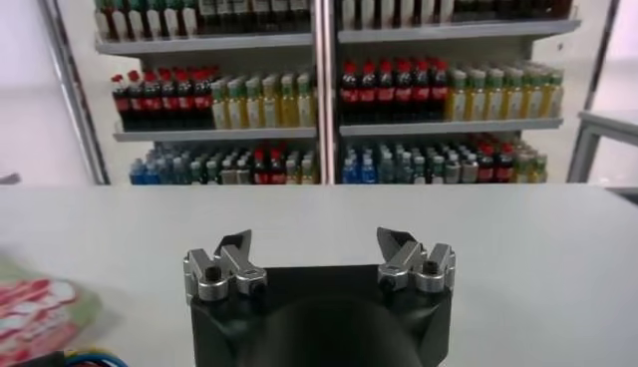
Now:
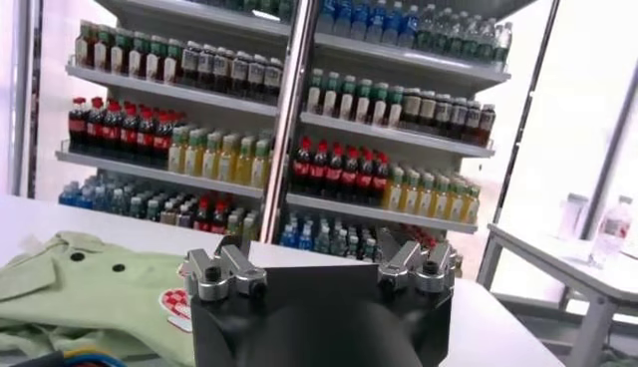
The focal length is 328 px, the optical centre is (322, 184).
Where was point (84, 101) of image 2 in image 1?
[121, 78]
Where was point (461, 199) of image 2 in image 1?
[539, 91]
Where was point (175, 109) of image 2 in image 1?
[208, 63]
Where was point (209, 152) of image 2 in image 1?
[252, 100]
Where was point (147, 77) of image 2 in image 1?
[170, 36]
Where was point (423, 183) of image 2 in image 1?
[490, 83]
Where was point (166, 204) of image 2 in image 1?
[224, 163]
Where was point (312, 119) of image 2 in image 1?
[351, 37]
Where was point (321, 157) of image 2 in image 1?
[369, 78]
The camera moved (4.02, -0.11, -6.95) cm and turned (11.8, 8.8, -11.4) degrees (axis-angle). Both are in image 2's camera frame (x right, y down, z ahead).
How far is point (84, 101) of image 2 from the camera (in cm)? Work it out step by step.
Same point in image 1: (121, 78)
Lens distortion: small
Corrected for the turn = (121, 78) rotated by (-11.8, -8.8, 11.4) degrees = (80, 98)
Parallax in x = 80 - 84 = -4 px, too small to triangulate
Depth by eye ~ 139.1 cm
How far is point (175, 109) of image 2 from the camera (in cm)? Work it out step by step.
Same point in image 1: (208, 63)
Lens distortion: small
Corrected for the turn = (208, 63) rotated by (-11.8, -8.8, 11.4) degrees = (177, 105)
Parallax in y = 105 - 109 = -4 px, too small to triangulate
Depth by eye ~ 161.8 cm
